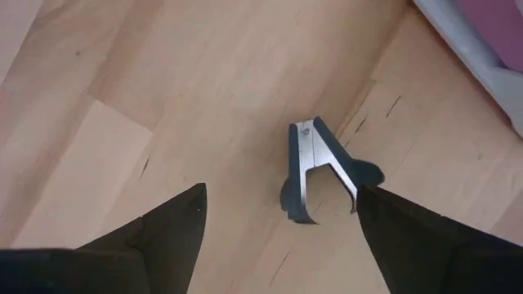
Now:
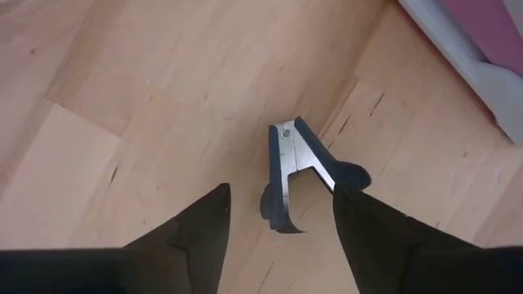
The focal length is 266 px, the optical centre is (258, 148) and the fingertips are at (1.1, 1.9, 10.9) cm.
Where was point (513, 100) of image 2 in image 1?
out of view
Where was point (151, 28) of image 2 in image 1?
[184, 31]
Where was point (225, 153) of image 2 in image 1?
[248, 149]
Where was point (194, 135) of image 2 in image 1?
[219, 131]
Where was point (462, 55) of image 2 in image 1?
[479, 60]
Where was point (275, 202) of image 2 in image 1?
[293, 195]
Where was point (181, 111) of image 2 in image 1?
[208, 108]
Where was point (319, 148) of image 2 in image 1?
[336, 146]
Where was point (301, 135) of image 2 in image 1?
[320, 134]
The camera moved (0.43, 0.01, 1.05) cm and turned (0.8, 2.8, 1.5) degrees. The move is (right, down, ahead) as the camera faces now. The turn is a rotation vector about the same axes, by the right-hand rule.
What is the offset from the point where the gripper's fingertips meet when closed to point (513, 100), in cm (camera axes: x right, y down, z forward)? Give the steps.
Same point in image 1: out of view, so can't triangulate
Depth ≈ 13.3 cm
Right of the camera ≈ 12.9 cm
Down from the camera ≈ -2.5 cm
From the fingertips = (right, down, depth) − fingertips = (12.9, -2.5, 13.3) − (1.1, 1.9, 10.9) = (11.8, -4.4, 2.4) cm
If I closed now, would that point be between the fingertips? no
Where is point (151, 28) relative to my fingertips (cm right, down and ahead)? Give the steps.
Same point in image 1: (184, 31)
Lens distortion: small
Corrected for the turn = (184, 31) rotated by (-0.8, -2.8, -1.5) degrees = (167, 36)
Parallax in x = 167 − 151 = 16 px
Pixels from centre = 167 − 258 = -91 px
Depth = (focal length × move right − pixels from centre × move ahead) ÷ parallax = (266 × 0.43 − (-91) × 1.05) ÷ 16 = (114.38 − (-95.55)) ÷ 16 = 209.93 ÷ 16 = 13.1 cm
Right of the camera = (x − centre x) × depth ÷ focal length = (151 − 258) × 13.1 ÷ 266 = -5.3 cm
Down from the camera = (y − centre y) × depth ÷ focal length = (28 − 148) × 13.1 ÷ 266 = -5.9 cm
From the fingertips = (right, down, depth) − fingertips = (-5.3, -5.9, 13.1) − (1.1, 1.9, 10.9) = (-6.4, -7.8, 2.2) cm
If I closed now, would that point be between the fingertips? no
